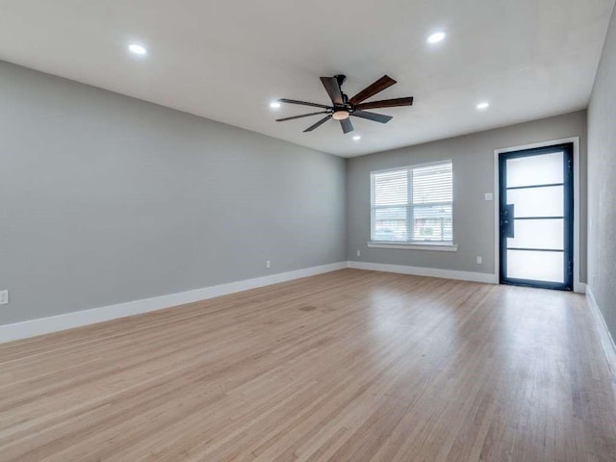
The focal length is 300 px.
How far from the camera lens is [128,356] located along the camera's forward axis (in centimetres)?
258

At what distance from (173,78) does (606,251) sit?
4586 mm

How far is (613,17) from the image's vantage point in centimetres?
233

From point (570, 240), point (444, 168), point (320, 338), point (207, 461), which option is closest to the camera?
point (207, 461)

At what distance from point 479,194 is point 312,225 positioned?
3.24 meters

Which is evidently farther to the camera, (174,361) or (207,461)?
(174,361)

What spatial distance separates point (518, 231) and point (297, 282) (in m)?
3.95

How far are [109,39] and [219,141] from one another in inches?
85.4

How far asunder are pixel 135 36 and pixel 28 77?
1.44m

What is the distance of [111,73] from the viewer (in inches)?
127

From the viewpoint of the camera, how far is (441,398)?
1.88m

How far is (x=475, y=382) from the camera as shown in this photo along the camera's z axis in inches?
81.5

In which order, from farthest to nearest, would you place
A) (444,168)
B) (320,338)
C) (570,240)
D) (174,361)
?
(444,168)
(570,240)
(320,338)
(174,361)

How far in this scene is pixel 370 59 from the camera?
118 inches

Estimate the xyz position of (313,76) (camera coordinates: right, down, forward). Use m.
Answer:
(0.06, -1.69, 3.30)

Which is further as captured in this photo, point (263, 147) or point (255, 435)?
point (263, 147)

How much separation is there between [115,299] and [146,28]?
9.66 ft

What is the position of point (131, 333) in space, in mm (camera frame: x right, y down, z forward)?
(-1837, 1066, 3135)

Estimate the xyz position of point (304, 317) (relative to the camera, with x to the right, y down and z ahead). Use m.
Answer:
(-0.04, 1.03, 3.59)

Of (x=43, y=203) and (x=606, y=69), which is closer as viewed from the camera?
(x=606, y=69)

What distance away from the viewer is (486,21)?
2.47 meters

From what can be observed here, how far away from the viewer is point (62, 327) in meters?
3.24

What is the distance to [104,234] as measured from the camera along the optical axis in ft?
11.7
